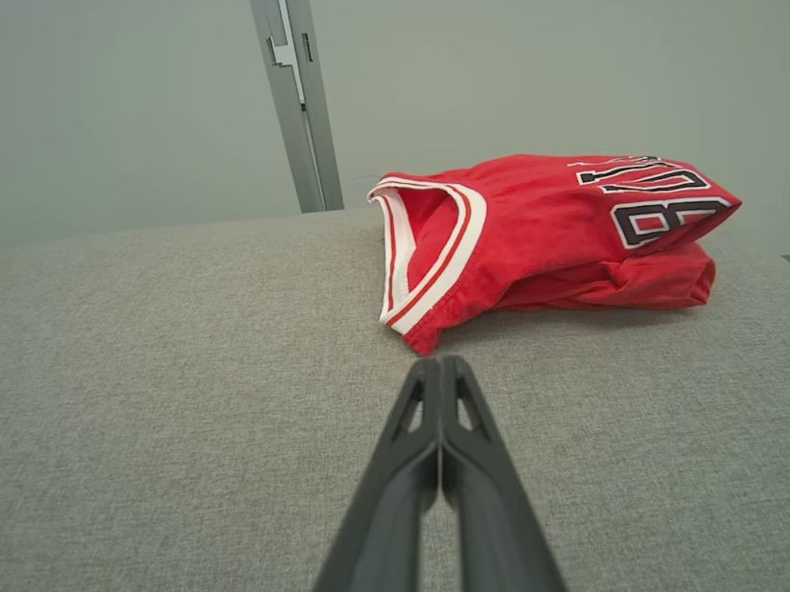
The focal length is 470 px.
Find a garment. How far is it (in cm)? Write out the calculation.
Position in the image: (526, 232)
Opposite edges: (385, 267), (728, 216)
Size in pixels = √((728 − 385)² + (267 − 216)²) = 347 px
Actual size ≈ 19.8 cm
Depth = focal length × actual size / size in pixels = 470 × 19.8 / 347 = 26.8 cm
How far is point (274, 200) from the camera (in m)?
0.731
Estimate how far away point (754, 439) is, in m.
0.218
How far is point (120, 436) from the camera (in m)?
0.230
